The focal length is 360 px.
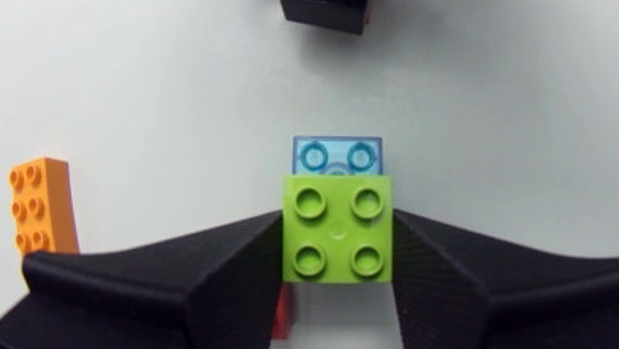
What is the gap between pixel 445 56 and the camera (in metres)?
0.145

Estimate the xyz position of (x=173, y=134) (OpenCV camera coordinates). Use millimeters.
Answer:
(-62, -17, 155)

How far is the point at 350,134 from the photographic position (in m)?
0.147

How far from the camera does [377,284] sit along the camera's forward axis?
0.463ft

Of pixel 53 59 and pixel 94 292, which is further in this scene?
pixel 53 59

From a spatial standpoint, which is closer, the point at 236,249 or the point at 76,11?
the point at 236,249

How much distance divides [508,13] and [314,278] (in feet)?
0.488

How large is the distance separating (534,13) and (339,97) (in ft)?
0.362

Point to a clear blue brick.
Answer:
(337,157)

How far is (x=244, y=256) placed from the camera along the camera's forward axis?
0.230ft

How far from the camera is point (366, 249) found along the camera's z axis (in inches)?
4.16

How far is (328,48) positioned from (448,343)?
0.130 m

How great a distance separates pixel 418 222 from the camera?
0.091 metres

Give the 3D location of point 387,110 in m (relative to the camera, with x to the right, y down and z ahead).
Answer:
(0.032, -0.026, 0.146)

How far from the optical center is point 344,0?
0.367ft

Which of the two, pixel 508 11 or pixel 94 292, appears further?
pixel 508 11

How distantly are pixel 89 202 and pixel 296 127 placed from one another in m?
0.112

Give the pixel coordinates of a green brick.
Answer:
(337, 229)

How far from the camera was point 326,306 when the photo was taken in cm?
14.3
